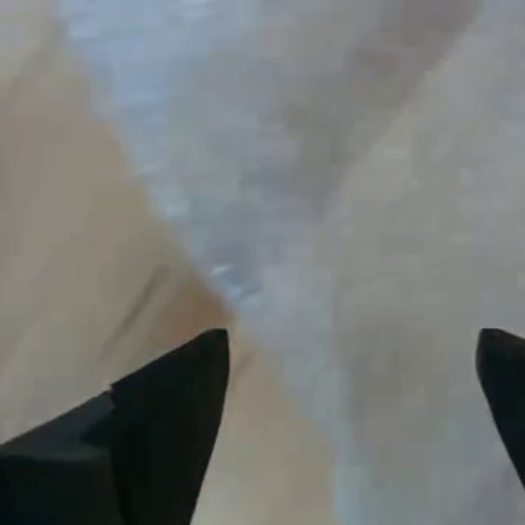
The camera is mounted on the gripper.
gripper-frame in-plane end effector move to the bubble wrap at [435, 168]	Right 2.6 centimetres, up 3.5 centimetres.
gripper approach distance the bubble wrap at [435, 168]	4.4 centimetres.
